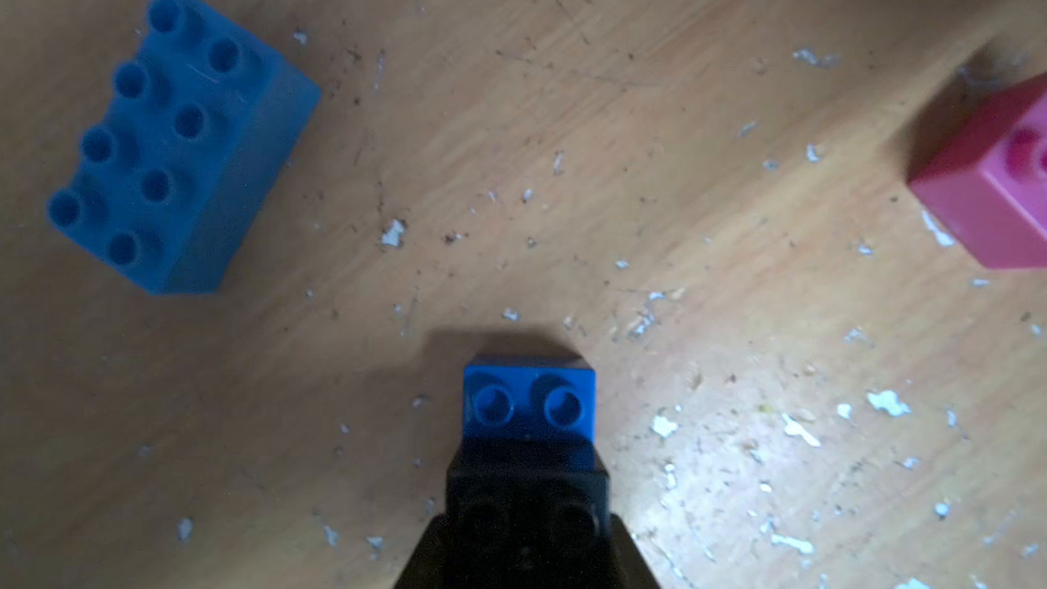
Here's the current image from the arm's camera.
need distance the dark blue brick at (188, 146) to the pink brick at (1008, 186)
7.2 inches.

